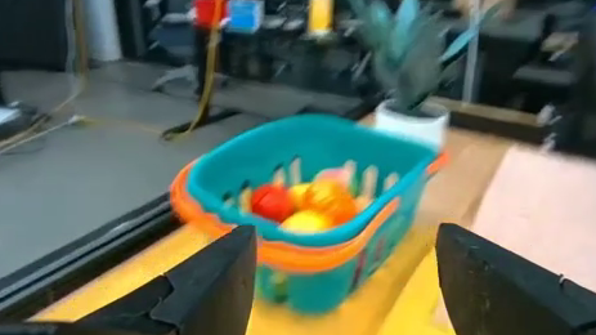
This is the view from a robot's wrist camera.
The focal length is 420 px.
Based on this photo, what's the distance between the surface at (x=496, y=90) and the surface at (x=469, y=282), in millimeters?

1015 mm

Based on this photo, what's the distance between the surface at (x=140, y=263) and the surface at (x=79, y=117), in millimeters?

3271 mm

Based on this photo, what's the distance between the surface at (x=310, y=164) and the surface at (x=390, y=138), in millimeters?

95 mm

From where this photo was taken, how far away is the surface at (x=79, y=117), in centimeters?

322.5 cm

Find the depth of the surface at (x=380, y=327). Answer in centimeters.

31.2 cm

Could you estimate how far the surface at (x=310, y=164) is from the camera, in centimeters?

47.3 cm

